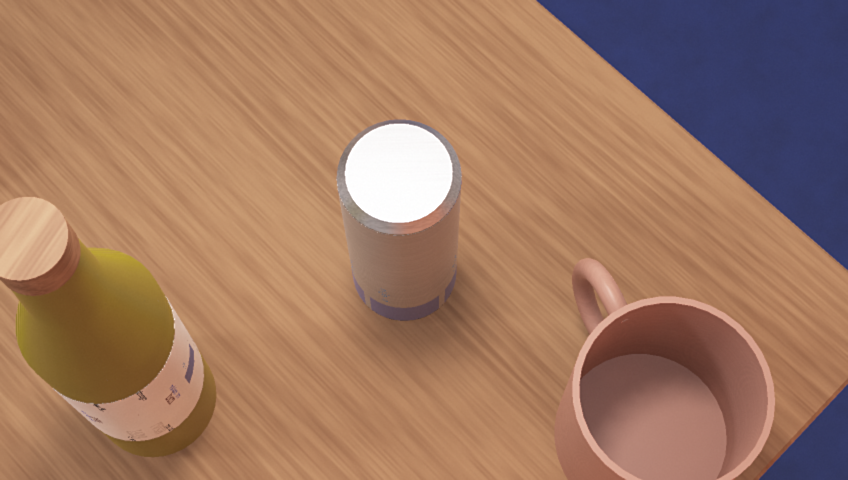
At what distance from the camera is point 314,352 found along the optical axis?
67.3 centimetres

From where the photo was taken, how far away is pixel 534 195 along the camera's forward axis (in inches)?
27.63

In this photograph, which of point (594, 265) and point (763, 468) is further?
point (763, 468)

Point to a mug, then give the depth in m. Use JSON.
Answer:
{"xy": [660, 389], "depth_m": 0.661}

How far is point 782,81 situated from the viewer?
155.5 centimetres

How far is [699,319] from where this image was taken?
0.599m

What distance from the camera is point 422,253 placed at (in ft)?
1.914

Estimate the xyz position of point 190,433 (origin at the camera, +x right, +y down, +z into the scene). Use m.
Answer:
(-0.113, 0.093, 0.644)

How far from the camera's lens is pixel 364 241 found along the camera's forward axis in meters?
0.578

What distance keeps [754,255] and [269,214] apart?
0.253 m

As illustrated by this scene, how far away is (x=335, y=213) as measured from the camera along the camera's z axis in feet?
2.293

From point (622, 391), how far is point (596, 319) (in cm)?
4.1

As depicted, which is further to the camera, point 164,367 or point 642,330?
point 642,330

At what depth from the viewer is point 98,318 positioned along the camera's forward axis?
498mm

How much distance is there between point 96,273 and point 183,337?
9.9cm

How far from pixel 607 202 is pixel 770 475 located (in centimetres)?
79.2

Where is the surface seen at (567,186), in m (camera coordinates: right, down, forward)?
(0.076, -0.028, 0.703)

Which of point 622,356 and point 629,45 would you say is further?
point 629,45
